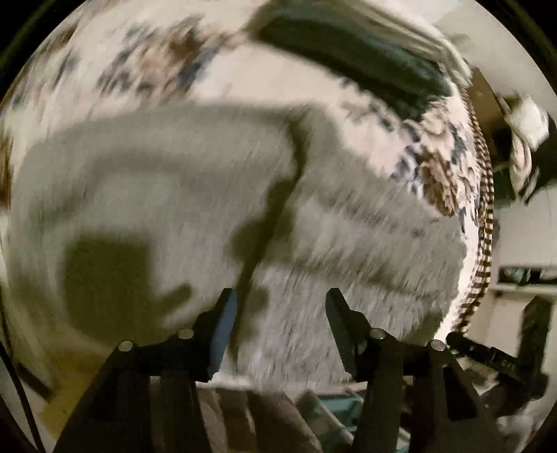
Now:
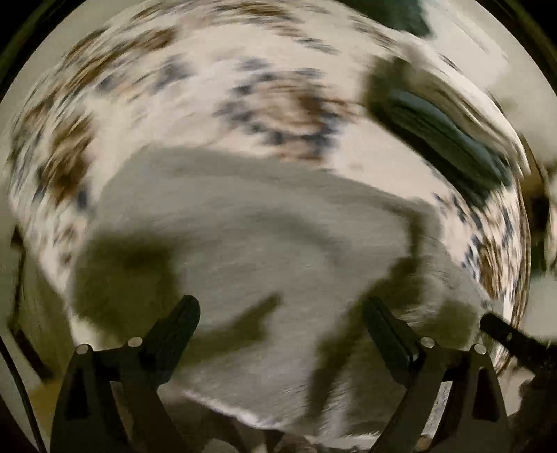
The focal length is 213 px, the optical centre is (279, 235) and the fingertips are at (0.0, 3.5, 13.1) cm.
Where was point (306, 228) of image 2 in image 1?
[158, 163]
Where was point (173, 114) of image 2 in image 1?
[65, 102]
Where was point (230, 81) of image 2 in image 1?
[114, 53]
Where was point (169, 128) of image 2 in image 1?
[62, 116]
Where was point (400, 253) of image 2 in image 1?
[281, 164]
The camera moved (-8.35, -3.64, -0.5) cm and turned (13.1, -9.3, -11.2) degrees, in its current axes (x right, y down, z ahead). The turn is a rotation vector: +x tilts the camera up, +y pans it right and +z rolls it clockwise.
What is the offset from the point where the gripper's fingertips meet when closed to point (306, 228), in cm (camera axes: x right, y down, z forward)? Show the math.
Match in image 1: (158, 163)
Lens distortion: too large to triangulate
Depth by eye ≈ 19.4 cm
Right of the camera = (x - centre x) · depth / focal length = (306 - 279) · 19.4 / 213 = 2.5 cm
Down from the camera = (y - centre y) · depth / focal length = (228 - 235) · 19.4 / 213 = -0.6 cm
From the fingertips = (right, down, depth) - fingertips = (2.5, -0.6, 19.4) - (0.0, 3.5, 13.1) = (2.5, -4.1, 6.3) cm
Between the fingers? no
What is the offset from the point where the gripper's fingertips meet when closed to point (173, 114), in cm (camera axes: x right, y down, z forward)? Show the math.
Match in image 1: (65, 102)
Lens distortion: too large to triangulate
Depth by eye ≈ 20.1 cm
Right of the camera ≈ -12.6 cm
Down from the camera ≈ -14.4 cm
From the fingertips = (right, down, depth) - fingertips = (-12.6, -14.4, 20.1) - (0.0, 3.5, 13.1) = (-12.6, -17.9, 7.0) cm
Between the fingers? no
